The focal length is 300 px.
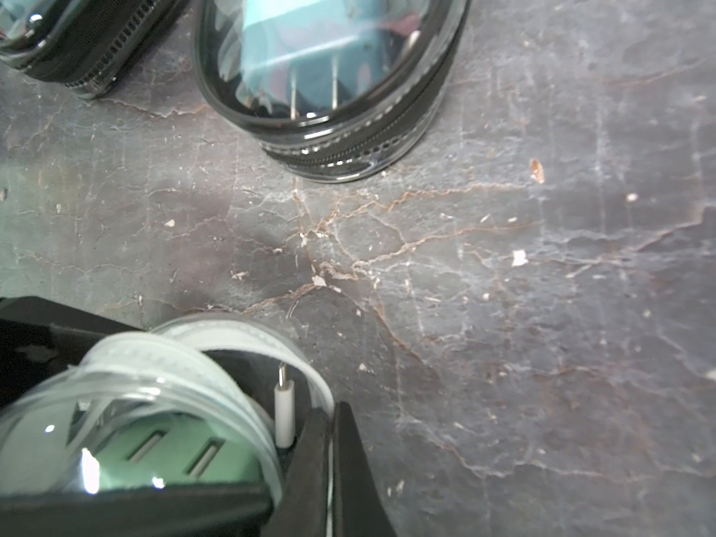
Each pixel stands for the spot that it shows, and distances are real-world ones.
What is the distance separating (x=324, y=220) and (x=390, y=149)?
33mm

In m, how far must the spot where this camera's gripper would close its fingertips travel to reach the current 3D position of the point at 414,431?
0.029

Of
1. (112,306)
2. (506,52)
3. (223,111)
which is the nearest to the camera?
(223,111)

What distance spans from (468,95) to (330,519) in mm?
116

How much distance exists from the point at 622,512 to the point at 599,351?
1.59 inches

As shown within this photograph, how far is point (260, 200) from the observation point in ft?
0.375

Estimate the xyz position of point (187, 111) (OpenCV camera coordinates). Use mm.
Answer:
(-75, -64, 121)

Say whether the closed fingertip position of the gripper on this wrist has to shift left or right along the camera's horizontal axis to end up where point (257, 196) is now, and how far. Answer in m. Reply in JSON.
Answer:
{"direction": "left", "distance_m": 0.030}

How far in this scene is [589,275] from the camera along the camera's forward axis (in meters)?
0.095

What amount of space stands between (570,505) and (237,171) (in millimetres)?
150

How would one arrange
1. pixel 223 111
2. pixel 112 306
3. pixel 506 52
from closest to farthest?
1. pixel 223 111
2. pixel 506 52
3. pixel 112 306

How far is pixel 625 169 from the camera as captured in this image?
9.3cm

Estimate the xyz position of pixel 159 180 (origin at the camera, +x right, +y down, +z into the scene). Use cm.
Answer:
(-8.9, -3.7, 12.4)

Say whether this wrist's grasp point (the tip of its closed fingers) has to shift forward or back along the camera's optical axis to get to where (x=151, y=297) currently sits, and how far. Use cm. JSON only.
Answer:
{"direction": "forward", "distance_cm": 2.8}

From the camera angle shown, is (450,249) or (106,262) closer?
(450,249)

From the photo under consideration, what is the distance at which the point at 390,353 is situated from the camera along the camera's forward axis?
10.4cm

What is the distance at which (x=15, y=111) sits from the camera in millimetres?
143

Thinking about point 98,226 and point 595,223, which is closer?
point 595,223

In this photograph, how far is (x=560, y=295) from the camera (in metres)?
0.096

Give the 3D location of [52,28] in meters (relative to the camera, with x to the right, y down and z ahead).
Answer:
(-0.115, -0.084, 0.098)

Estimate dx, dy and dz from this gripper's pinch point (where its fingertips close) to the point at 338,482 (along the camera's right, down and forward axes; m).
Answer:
(0.006, -0.005, -0.029)

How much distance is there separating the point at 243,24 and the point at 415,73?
0.055m

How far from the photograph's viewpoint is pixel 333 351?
108mm

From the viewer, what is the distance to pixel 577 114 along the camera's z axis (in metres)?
0.096

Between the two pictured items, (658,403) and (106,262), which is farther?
(106,262)

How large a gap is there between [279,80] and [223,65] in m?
0.021

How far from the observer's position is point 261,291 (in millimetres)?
114
